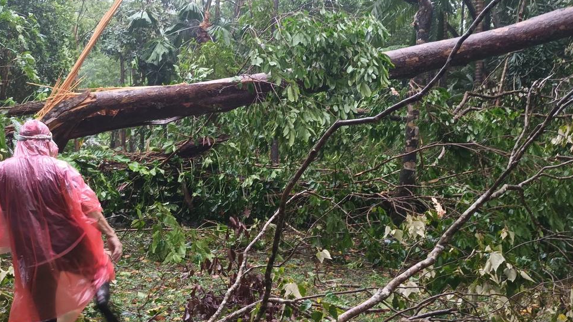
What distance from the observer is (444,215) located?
3601mm

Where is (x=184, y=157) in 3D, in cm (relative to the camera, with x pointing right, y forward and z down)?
(-126, 606, -4)

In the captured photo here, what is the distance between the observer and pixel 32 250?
2.21 m

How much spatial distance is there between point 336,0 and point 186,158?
33.6ft

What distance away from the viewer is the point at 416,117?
178 inches

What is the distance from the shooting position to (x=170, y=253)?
3.44m

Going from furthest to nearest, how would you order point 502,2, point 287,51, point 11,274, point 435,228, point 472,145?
point 502,2 > point 287,51 > point 472,145 > point 435,228 > point 11,274

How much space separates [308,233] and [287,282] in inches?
44.4

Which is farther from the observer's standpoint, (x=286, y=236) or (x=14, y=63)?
(x=14, y=63)

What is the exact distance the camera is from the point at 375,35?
521cm

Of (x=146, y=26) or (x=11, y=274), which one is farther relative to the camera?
(x=146, y=26)

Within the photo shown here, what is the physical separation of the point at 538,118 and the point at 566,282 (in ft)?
5.25

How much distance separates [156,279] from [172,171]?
2.04m

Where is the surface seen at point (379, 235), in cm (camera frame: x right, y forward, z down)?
(74, 398, 59)

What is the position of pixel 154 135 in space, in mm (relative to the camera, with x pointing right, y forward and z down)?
(-1691, 6302, -322)

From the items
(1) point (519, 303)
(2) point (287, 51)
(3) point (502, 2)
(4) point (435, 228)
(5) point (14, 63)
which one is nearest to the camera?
(1) point (519, 303)

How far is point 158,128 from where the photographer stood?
5.89 meters

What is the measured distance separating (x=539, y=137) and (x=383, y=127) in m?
1.42

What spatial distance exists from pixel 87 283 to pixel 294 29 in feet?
10.5

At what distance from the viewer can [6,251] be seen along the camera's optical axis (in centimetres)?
241

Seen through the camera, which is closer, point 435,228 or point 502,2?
point 435,228

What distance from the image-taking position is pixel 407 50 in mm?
5103

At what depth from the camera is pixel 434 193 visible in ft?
13.3
